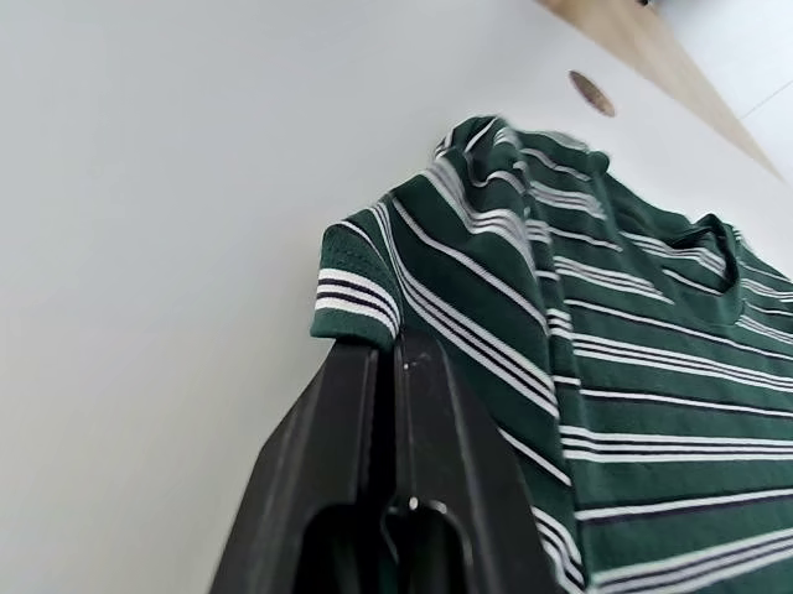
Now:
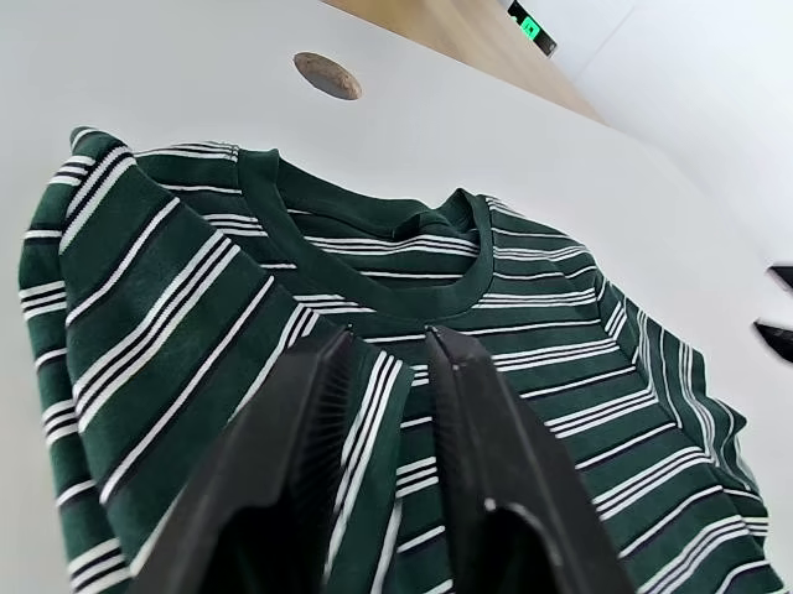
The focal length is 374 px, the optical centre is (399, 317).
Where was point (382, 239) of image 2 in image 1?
[665, 243]
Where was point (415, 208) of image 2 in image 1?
[685, 222]
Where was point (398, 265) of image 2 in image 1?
[678, 269]
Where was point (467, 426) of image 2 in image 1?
on the gripper
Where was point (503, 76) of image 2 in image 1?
[701, 116]
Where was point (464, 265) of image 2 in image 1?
[720, 284]
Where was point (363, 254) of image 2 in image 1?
[656, 253]
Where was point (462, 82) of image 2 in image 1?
[675, 116]
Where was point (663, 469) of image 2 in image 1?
out of view
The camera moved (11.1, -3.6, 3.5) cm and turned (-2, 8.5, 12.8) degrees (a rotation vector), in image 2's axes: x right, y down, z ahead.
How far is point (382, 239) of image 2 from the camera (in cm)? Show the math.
Match in image 1: (665, 243)
Lens distortion: small
With the camera's turn undone = (665, 243) rotated by (2, -8.5, -12.8) degrees = (569, 189)
Parallax in x = 569 - 382 = 187 px
Pixels from centre = 569 - 399 = 170 px
Depth = (focal length × move right - pixels from centre × move ahead) / parallax = (374 × 11.1 - 170 × 3.5) / 187 = (4151.4 - 595) / 187 = 3556.4 / 187 = 19.0 cm
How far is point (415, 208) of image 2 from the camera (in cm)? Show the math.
Match in image 1: (685, 222)
Lens distortion: small
With the camera's turn undone = (685, 222) rotated by (2, -8.5, -12.8) degrees = (582, 167)
Parallax in x = 582 - 415 = 167 px
Pixels from centre = 582 - 399 = 183 px
Depth = (focal length × move right - pixels from centre × move ahead) / parallax = (374 × 11.1 - 183 × 3.5) / 167 = (4151.4 - 640.5) / 167 = 3510.9 / 167 = 21.0 cm
